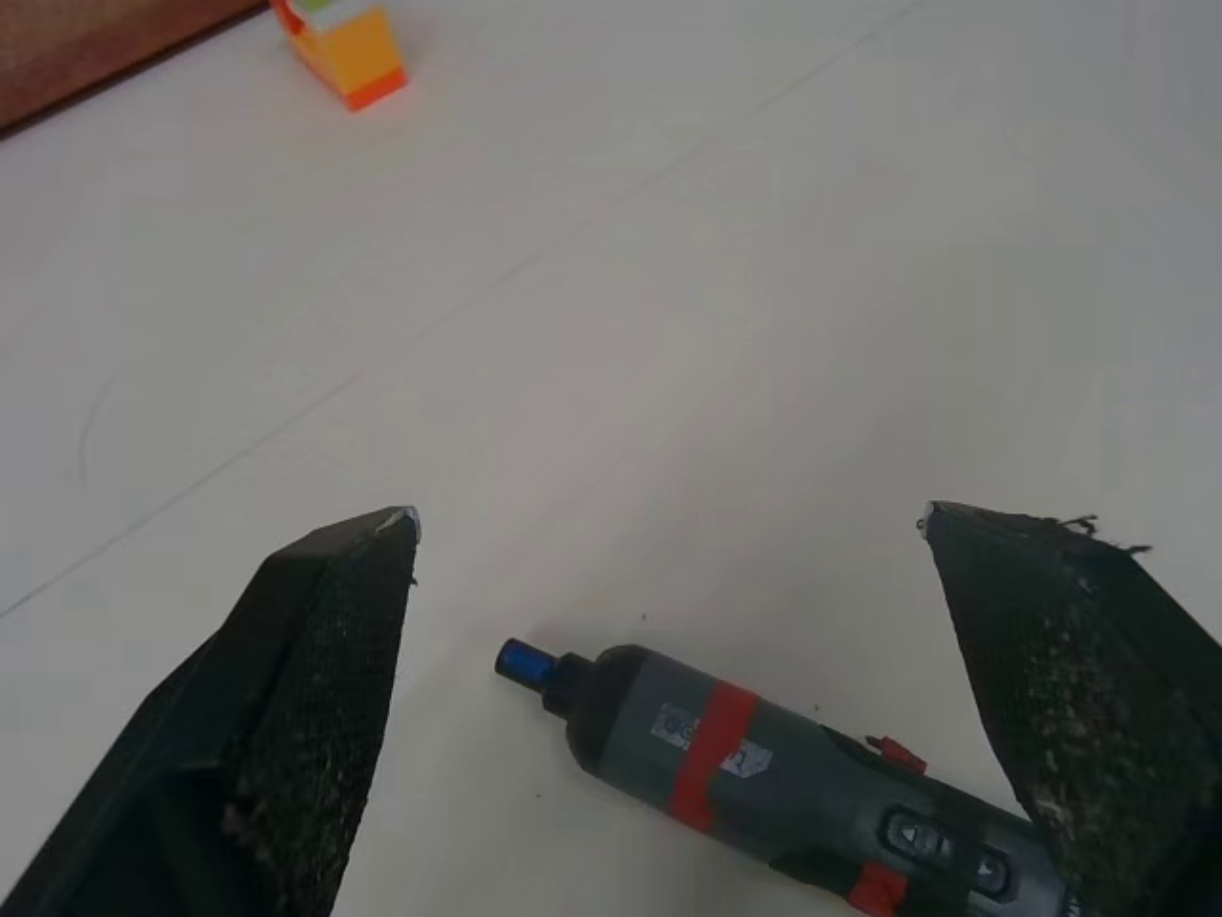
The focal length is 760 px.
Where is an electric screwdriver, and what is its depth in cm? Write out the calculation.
Position in the image: (842, 816)
Edge pixels: (754, 857), (817, 724)
Size in the image = sqrt((817 - 754)^2 + (857 - 724)^2) = 147 px
True size: about 3.1 cm
Depth = focal length * true size / size in the image = 760 * 3.1 / 147 = 16.0 cm
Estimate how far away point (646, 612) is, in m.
0.199
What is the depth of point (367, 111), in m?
0.332
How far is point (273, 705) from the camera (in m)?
0.061
